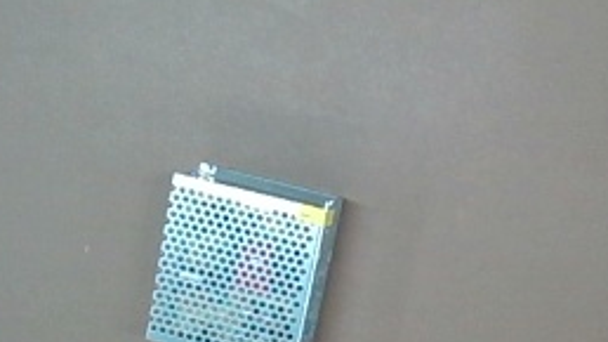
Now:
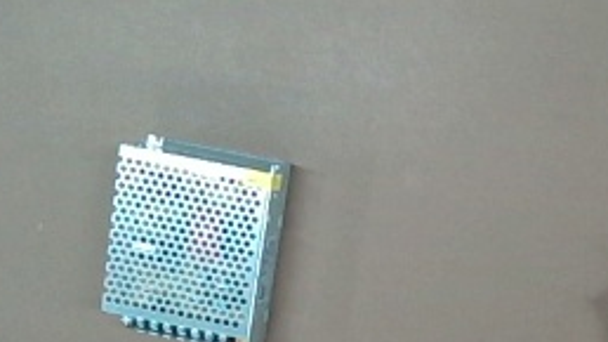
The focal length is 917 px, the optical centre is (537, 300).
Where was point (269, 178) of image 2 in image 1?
[323, 213]
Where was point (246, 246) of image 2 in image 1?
[295, 281]
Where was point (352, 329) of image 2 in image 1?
out of view
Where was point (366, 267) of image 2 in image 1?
[414, 306]
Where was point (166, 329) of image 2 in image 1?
out of view
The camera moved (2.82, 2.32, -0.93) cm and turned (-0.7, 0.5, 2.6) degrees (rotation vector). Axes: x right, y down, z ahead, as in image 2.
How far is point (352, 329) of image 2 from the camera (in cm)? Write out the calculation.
Same point in image 1: out of view, so can't triangulate
Depth by eye: about 62.2 cm
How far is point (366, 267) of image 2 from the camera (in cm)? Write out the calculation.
Same point in image 1: (414, 306)
Lens distortion: small
Without the rotation = (414, 306) rotated by (0.7, -0.5, -2.6) degrees = (406, 301)
Shift in x = 406 - 366 = 40 px
Pixels from centre = 406 - 537 = -131 px
Depth = (focal length * move right - pixels from centre * move ahead) / shift = (917 * 2.82 - (-131) * (-0.93)) / 40 = (2585.94 - 121.83) / 40 = 2464.11 / 40 = 61.6 cm
